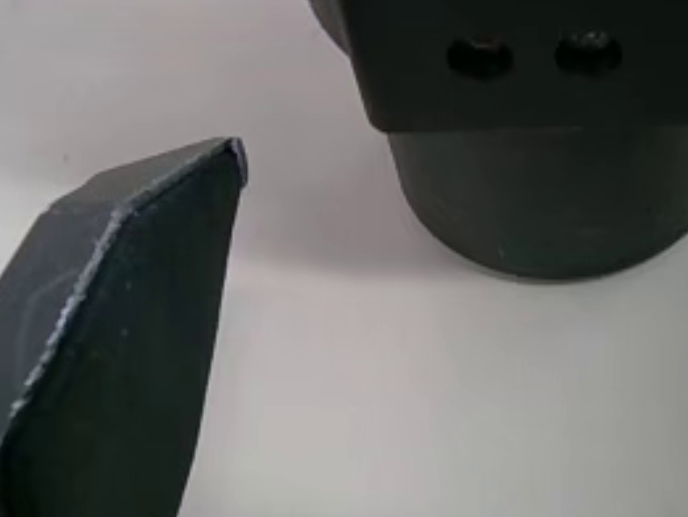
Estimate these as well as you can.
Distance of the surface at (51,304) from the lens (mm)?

70 millimeters

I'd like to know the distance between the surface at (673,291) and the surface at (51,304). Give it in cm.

8.3 centimeters

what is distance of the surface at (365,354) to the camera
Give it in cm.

13.2 centimeters

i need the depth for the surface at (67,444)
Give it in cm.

6.9 centimeters

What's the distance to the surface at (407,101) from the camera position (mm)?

99 millimeters

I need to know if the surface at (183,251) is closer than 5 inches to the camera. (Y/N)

Y

